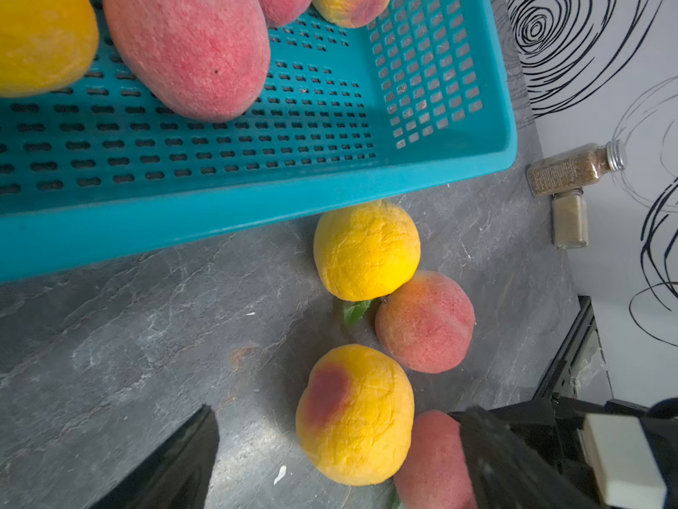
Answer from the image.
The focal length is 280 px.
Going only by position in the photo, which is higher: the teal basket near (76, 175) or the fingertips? the teal basket near (76, 175)
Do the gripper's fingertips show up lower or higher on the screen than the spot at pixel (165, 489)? higher
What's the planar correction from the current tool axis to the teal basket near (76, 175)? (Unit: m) 0.136 metres to the left, 0.057 metres up
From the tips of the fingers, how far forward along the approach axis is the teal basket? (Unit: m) 0.087 metres
